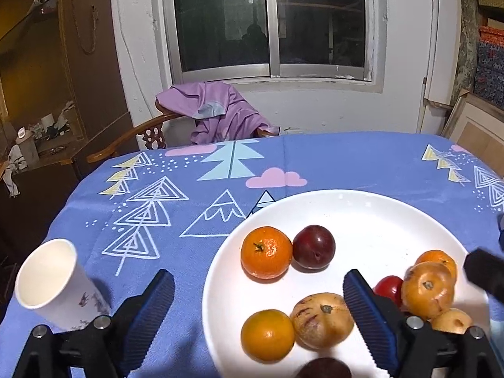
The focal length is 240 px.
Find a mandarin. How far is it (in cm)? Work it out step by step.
Pixel: (265, 252)
Edge pixels: (264, 280), (268, 226)
Size in pixels = sqrt((268 - 264)^2 + (280 - 226)^2) = 54 px
Actual size: about 4.7 cm
Depth = focal length * actual size / size in pixels = 240 * 4.7 / 54 = 20.9 cm
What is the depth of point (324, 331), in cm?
14.3
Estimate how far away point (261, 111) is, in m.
1.212
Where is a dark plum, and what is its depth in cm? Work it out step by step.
Pixel: (314, 246)
Edge pixels: (314, 224), (314, 270)
Size in pixels = 270 - 224 = 46 px
Actual size: about 4.1 cm
Depth = focal length * actual size / size in pixels = 240 * 4.1 / 46 = 21.4 cm
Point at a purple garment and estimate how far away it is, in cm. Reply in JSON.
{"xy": [214, 114], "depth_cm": 88.1}
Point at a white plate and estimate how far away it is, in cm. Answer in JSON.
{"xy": [360, 205], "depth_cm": 26.2}
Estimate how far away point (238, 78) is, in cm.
118.7
